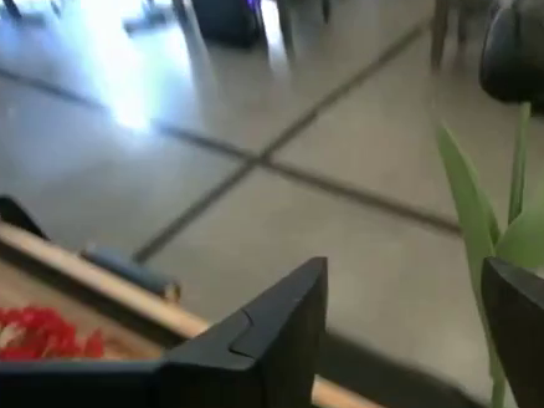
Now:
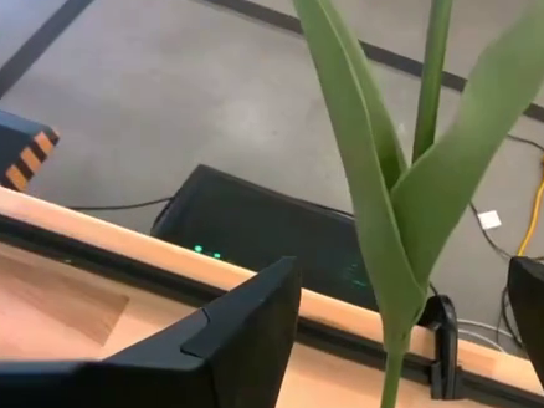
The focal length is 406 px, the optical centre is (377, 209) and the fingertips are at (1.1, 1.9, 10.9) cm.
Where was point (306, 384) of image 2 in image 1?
out of view
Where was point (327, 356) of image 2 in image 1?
out of view
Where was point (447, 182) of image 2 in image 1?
[530, 239]
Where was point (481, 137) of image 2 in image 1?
out of view
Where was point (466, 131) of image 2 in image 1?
[541, 205]
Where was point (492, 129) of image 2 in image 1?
out of view
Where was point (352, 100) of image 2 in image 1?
[472, 193]
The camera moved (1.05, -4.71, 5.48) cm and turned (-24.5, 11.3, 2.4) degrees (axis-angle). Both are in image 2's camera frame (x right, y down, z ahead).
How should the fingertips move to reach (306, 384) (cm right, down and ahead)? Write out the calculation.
In image 1: out of view, so can't triangulate
Depth ≈ 32.3 cm
Right of the camera = (x - centre x) × depth / focal length = (306 - 377) × 32.3 / 406 = -5.6 cm
Down from the camera = (y - centre y) × depth / focal length = (384 - 209) × 32.3 / 406 = 13.9 cm
Offset = (right, down, depth) - fingertips = (-5.6, 13.9, 32.3) - (1.1, 1.9, 10.9) = (-6.7, 12.0, 21.4) cm
Between the fingers? no
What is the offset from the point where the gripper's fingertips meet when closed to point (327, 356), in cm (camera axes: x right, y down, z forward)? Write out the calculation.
In image 1: out of view, so can't triangulate
Depth ≈ 33.4 cm
Right of the camera = (x - centre x) × depth / focal length = (327 - 377) × 33.4 / 406 = -4.1 cm
Down from the camera = (y - centre y) × depth / focal length = (356 - 209) × 33.4 / 406 = 12.1 cm
Offset = (right, down, depth) - fingertips = (-4.1, 12.1, 33.4) - (1.1, 1.9, 10.9) = (-5.2, 10.2, 22.5) cm
Between the fingers? no
